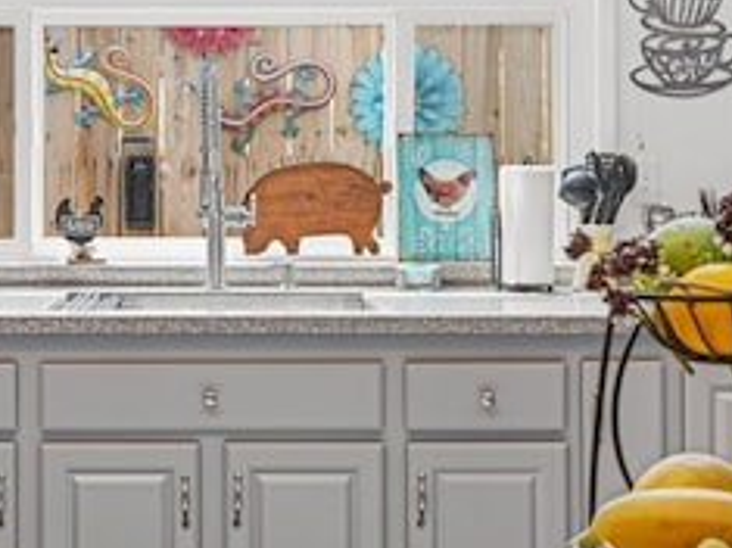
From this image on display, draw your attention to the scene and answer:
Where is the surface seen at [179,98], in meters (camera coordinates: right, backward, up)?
(-0.49, -4.12, 0.46)

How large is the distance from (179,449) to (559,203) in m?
1.28

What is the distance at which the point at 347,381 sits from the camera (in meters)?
3.37

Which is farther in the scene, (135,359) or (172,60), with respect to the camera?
(172,60)

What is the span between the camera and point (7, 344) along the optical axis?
10.8 ft

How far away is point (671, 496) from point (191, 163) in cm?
311

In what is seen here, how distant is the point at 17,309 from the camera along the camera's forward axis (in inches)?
134

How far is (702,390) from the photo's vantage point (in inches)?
139

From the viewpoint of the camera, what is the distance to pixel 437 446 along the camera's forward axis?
3401 mm

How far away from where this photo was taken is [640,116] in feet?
13.4

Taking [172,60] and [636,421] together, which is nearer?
[636,421]

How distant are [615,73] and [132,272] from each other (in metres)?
1.32

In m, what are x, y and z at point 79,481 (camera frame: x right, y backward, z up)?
(-0.60, -3.33, -0.43)

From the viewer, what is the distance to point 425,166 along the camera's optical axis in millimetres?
4063

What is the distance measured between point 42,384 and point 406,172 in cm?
119

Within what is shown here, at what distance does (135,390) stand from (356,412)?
465mm

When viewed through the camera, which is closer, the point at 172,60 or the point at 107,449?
the point at 107,449

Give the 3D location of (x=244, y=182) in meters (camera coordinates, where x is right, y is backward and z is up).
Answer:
(-0.32, -4.15, 0.24)

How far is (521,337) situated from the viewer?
3.41 metres

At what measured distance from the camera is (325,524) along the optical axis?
339 centimetres

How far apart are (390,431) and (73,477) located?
0.67 m
